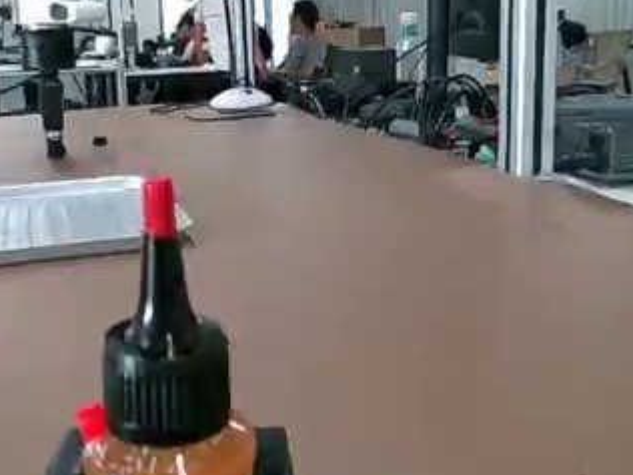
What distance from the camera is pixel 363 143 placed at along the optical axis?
1.100 meters

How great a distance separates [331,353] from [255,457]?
259mm

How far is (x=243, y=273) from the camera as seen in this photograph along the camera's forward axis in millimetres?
520

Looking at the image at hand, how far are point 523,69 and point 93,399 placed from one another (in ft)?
1.846

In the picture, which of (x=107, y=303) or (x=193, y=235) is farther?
(x=193, y=235)

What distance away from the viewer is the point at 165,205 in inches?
4.95

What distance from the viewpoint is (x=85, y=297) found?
471 millimetres

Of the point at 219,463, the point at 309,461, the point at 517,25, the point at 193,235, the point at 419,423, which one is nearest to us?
the point at 219,463

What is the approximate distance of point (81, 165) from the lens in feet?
3.161

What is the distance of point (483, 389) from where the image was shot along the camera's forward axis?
0.353m

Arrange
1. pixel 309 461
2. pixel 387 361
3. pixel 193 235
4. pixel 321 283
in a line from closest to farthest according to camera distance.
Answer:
pixel 309 461 → pixel 387 361 → pixel 321 283 → pixel 193 235

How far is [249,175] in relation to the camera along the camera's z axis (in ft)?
2.859

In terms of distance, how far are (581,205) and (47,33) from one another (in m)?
0.674

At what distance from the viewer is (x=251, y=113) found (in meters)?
1.527

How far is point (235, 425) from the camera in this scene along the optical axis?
0.135m

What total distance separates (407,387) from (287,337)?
0.262 ft

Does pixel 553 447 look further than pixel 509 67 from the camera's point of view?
No

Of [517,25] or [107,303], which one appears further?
[517,25]

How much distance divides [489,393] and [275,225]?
32.1cm

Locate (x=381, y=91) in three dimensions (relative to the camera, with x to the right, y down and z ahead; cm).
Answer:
(12.8, -29.5, 157.3)

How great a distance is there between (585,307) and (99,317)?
0.271m

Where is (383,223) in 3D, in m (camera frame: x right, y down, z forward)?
(0.053, -0.012, 0.642)

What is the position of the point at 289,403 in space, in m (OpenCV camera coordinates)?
(-0.012, 0.071, 0.338)
